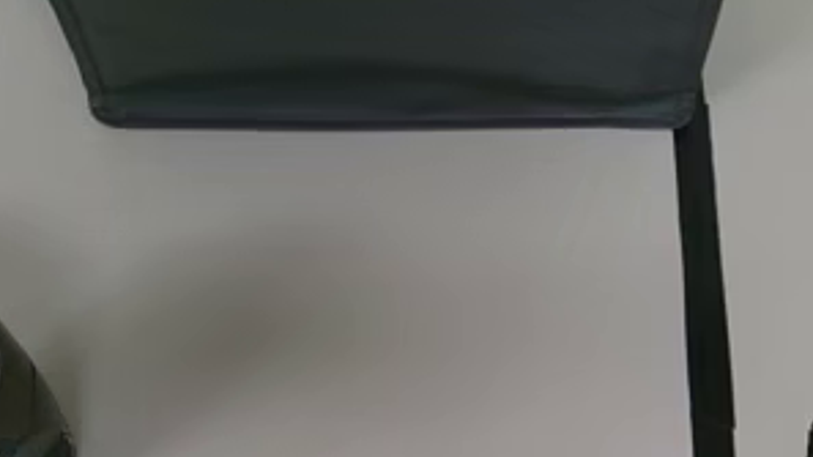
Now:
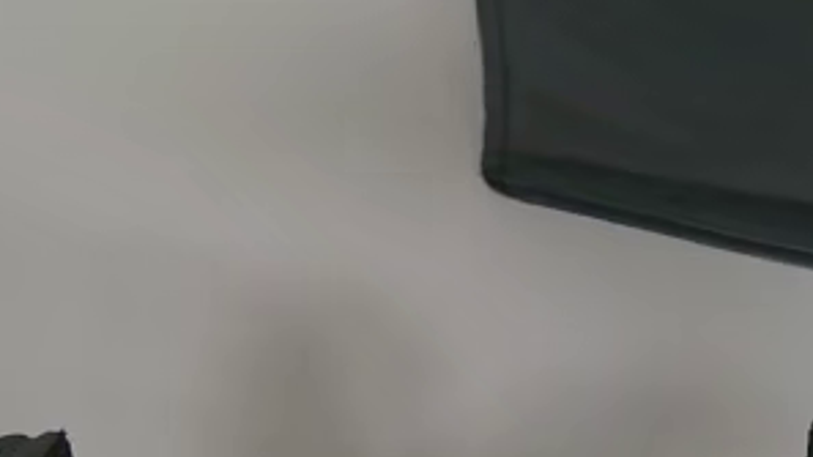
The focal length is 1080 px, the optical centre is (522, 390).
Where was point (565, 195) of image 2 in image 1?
[163, 116]
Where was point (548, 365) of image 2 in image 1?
[170, 240]
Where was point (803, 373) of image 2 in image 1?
[374, 205]
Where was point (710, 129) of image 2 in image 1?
[226, 11]
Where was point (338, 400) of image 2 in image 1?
[0, 301]
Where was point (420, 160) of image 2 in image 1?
[47, 119]
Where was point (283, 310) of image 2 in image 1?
out of view
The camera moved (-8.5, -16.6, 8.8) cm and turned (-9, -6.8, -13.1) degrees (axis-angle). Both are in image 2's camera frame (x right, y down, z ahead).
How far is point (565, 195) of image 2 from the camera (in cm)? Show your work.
In image 1: (163, 116)
Lens distortion: small
Corrected for the turn = (163, 116) rotated by (9, 6.8, 13.1) degrees = (375, -125)
Shift in y = -125 - 195 = -320 px
Pixels from centre = -125 - 390 = -515 px
Depth = (focal length * move down - pixels from centre * move ahead) / shift = (1080 * (-16.6) - (-515) * 8.8) / (-320) = (-17928 - (-4532)) / (-320) = -13396 / (-320) = 41.9 cm
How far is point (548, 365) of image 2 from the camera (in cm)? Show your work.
In image 1: (170, 240)
Lens distortion: small
Corrected for the turn = (170, 240) rotated by (9, 6.8, 13.1) degrees = (358, 7)
Shift in y = 7 - 365 = -358 px
Pixels from centre = 7 - 390 = -383 px
Depth = (focal length * move down - pixels from centre * move ahead) / shift = (1080 * (-16.6) - (-383) * 8.8) / (-358) = (-17928 - (-3370.4)) / (-358) = -14557.6 / (-358) = 40.7 cm
